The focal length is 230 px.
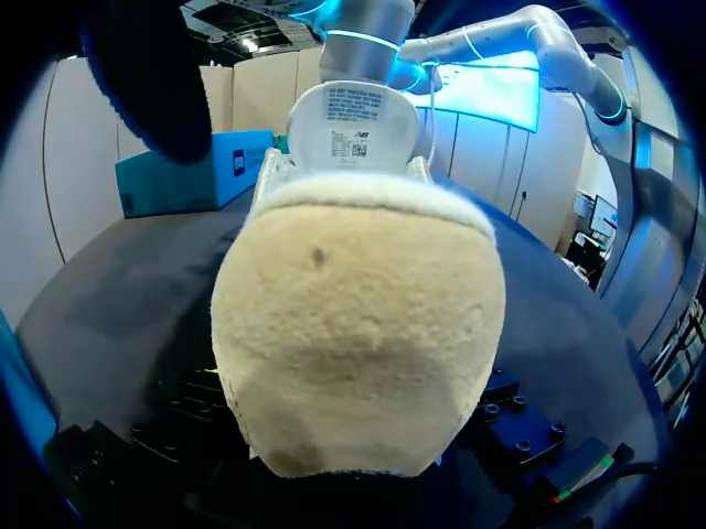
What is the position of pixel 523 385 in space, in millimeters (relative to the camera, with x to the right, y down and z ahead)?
(126, 84, 120)

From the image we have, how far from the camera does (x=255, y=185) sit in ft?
1.684

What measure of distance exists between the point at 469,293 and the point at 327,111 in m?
0.113

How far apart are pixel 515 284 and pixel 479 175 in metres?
2.136

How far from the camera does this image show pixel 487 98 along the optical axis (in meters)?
1.069

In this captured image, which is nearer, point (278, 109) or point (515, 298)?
point (515, 298)

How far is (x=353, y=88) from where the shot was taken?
95 mm

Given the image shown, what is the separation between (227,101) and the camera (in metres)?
1.915

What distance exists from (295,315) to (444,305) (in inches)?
1.07

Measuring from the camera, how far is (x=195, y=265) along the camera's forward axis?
0.716ft

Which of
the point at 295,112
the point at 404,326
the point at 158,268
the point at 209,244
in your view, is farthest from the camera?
the point at 209,244

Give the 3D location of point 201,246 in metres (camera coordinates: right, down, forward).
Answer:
(-0.191, -0.030, 0.253)

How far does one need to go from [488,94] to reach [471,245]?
5.933ft

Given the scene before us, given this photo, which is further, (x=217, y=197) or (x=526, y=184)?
(x=526, y=184)

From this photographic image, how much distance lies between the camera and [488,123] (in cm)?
135.1

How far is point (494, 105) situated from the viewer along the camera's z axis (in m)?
1.061

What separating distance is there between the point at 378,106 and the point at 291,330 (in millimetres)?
117

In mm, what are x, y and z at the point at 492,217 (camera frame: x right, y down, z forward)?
(319, -118, 447)

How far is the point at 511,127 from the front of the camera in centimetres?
110.3

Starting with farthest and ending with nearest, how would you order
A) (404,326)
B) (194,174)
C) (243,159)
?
(243,159) → (194,174) → (404,326)

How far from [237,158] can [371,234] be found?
0.487 m

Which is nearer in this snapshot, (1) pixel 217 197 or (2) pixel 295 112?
(2) pixel 295 112

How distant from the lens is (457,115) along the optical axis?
161.3 cm
